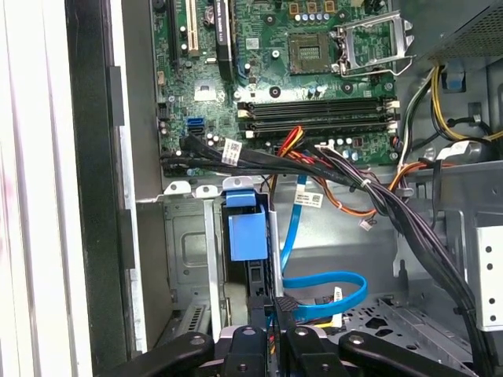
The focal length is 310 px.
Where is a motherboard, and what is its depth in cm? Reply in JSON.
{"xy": [248, 70], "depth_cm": 31.5}
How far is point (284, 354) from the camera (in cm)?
11.6
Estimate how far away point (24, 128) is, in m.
0.330
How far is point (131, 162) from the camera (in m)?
0.166
